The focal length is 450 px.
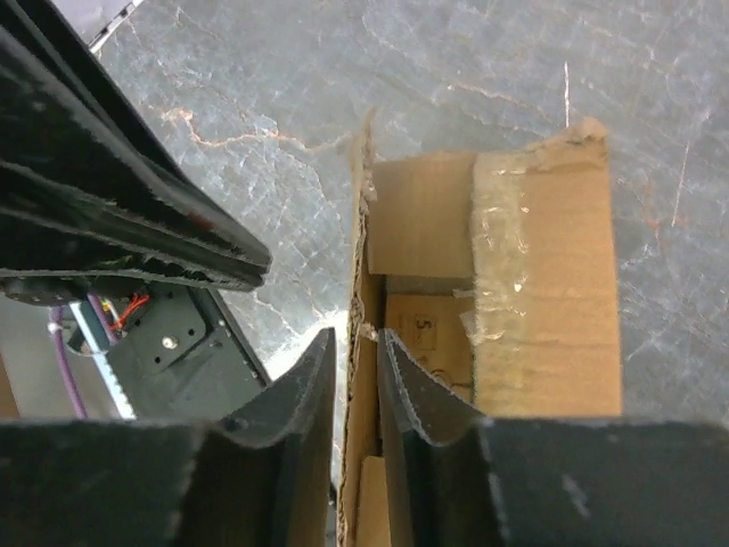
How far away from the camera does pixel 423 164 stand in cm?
20.9

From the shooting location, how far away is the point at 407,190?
0.210 meters

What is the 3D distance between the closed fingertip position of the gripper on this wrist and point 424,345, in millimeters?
83

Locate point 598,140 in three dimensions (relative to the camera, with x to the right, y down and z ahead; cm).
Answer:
(10.0, -5.7, 18.7)

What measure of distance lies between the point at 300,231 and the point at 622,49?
281 millimetres

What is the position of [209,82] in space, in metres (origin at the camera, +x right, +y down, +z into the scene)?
(-0.146, -0.183, 0.421)

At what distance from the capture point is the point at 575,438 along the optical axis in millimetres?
34

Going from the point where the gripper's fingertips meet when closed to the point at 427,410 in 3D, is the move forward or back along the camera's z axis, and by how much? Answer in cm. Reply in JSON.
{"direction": "back", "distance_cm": 6.9}

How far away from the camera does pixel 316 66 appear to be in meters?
0.392

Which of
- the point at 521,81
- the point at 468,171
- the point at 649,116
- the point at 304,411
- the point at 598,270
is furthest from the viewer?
the point at 521,81

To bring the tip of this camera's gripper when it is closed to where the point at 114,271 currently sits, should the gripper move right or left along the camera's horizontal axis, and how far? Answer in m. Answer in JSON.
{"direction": "left", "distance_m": 0.044}

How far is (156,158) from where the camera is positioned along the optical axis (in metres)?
0.108

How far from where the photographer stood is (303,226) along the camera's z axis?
37.4cm

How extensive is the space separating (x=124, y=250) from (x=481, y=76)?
33.8 centimetres

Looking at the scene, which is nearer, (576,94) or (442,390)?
(442,390)

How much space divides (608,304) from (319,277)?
230 mm

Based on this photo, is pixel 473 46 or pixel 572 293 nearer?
pixel 572 293

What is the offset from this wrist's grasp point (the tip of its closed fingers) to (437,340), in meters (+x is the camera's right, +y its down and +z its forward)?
(0.040, 0.012, 0.074)

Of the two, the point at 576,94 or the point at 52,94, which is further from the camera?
the point at 576,94

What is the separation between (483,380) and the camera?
0.179m

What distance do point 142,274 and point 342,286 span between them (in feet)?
0.889

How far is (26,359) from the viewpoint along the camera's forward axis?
430 mm

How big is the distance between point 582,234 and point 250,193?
0.289m

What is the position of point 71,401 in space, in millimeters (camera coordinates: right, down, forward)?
(-271, 118, 410)

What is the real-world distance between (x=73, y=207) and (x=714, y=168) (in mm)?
370

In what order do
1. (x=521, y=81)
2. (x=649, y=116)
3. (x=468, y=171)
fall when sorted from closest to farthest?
(x=468, y=171) < (x=649, y=116) < (x=521, y=81)

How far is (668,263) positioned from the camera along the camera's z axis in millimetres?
298
